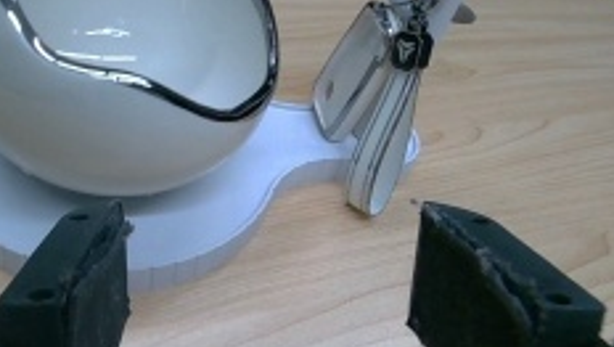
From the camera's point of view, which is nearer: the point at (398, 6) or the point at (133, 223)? the point at (133, 223)
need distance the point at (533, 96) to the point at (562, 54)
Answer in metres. 0.099m
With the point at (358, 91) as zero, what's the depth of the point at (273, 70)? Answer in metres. -0.053m
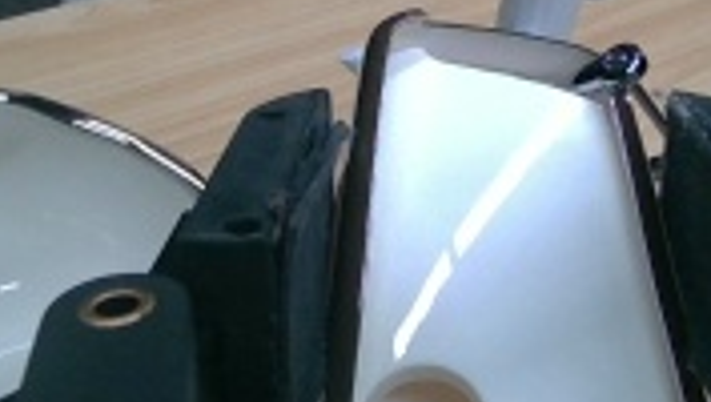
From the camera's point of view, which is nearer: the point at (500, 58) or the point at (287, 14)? the point at (500, 58)
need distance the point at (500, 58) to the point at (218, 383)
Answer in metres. 0.047m
